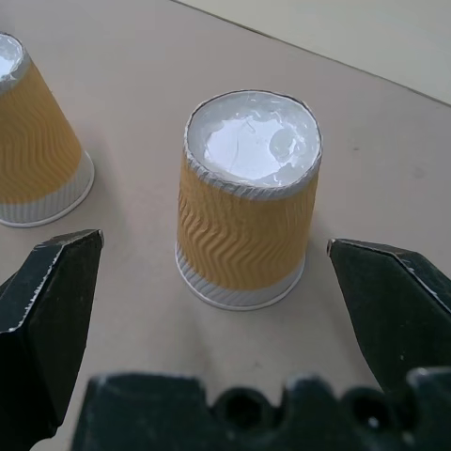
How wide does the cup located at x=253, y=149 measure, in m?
around 0.053 m
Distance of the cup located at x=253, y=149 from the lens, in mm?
around 134 mm
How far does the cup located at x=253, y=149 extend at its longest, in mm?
around 100 mm
